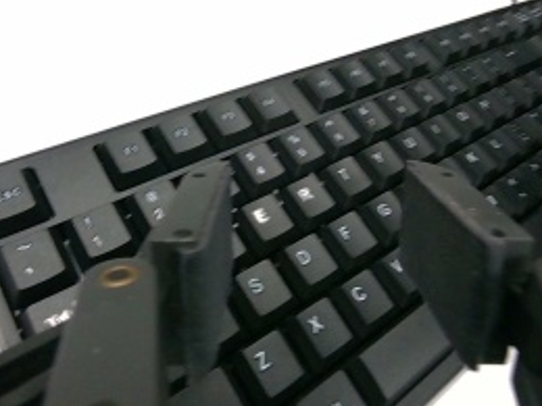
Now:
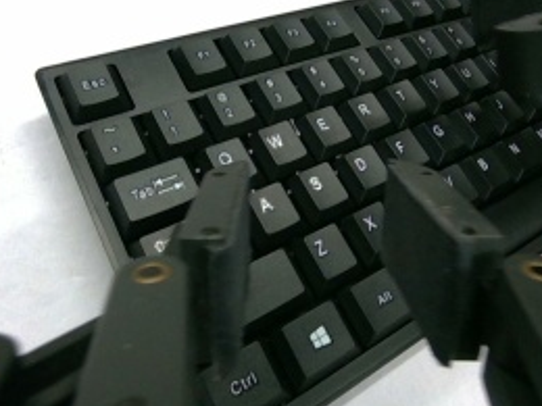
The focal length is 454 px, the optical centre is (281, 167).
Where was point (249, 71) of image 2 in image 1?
[181, 163]
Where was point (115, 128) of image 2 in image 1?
[30, 244]
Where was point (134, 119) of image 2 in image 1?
[52, 230]
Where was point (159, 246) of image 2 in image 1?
hidden
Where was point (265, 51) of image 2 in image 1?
[199, 138]
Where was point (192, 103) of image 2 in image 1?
[119, 204]
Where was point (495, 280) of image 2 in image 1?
on the gripper
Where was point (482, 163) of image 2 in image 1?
hidden
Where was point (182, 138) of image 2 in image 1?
[106, 248]
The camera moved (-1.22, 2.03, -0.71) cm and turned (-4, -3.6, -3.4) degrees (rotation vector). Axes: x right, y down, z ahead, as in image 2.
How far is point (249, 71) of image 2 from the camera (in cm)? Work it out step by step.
Same point in image 1: (181, 163)
Lens distortion: small
Corrected for the turn = (181, 163) rotated by (4, 3.6, 3.4) degrees = (212, 126)
Parallax in y = 126 − 71 = 55 px
Pixels from centre = 126 − 167 = -41 px
Depth = (focal length × move down − pixels from centre × move ahead) ÷ parallax = (454 × 2.03 − (-41) × (-0.71)) ÷ 55 = (921.62 − 29.11) ÷ 55 = 892.51 ÷ 55 = 16.2 cm
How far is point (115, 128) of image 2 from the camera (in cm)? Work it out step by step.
Same point in image 1: (30, 244)
Lens distortion: small
Corrected for the turn = (30, 244) rotated by (4, 3.6, 3.4) degrees = (65, 196)
Parallax in y = 196 − 128 = 68 px
Pixels from centre = 196 − 167 = 29 px
Depth = (focal length × move down − pixels from centre × move ahead) ÷ parallax = (454 × 2.03 − 29 × (-0.71)) ÷ 68 = (921.62 − (-20.59)) ÷ 68 = 942.21 ÷ 68 = 13.9 cm
